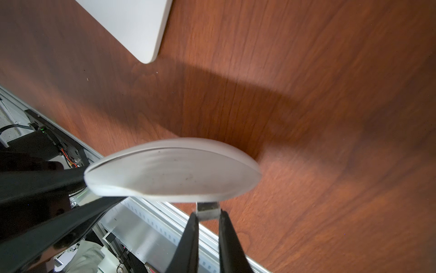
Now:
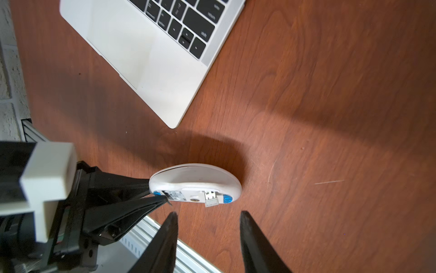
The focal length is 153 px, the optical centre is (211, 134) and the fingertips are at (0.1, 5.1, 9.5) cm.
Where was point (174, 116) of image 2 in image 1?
[145, 39]
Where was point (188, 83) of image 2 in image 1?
out of view
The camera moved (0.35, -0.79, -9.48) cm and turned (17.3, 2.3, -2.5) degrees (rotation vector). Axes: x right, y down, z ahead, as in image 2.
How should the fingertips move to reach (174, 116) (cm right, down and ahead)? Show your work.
Same point in image 1: (145, 39)
Lens distortion: small
Corrected for the turn = (145, 39) rotated by (-17.3, -2.3, 2.5) degrees = (149, 91)
Disparity in x = 149 - 174 = -25 px
Pixels from centre = 149 - 211 = -62 px
Depth = (focal length * move right - pixels from centre * move ahead) / disparity = (153 * 0.35 - (-62) * (-9.48)) / (-25) = (53.55 - 587.76) / (-25) = -534.21 / (-25) = 21.4 cm
Right of the camera ~ -5.2 cm
Down from the camera ~ -2.3 cm
From the fingertips = (right, down, depth) - fingertips = (-5.2, -2.3, 21.4) - (0.1, 5.1, 9.5) = (-5.3, -7.4, 11.9) cm
Would closing now pinch that exact spot? no
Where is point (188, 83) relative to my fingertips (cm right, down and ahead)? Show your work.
Same point in image 1: out of view, so can't triangulate
Depth by eye ~ 19.3 cm
Right of the camera ~ -2.8 cm
Down from the camera ~ -5.9 cm
From the fingertips = (right, down, depth) - fingertips = (-2.8, -5.9, 19.3) - (0.1, 5.1, 9.5) = (-2.9, -11.0, 9.8) cm
Would closing now pinch that exact spot? no
